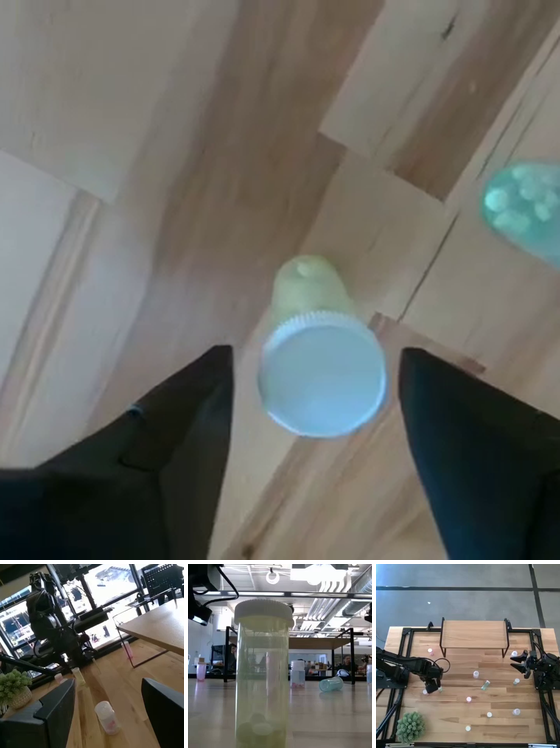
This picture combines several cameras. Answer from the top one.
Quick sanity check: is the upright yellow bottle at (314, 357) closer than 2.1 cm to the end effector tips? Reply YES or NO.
YES.
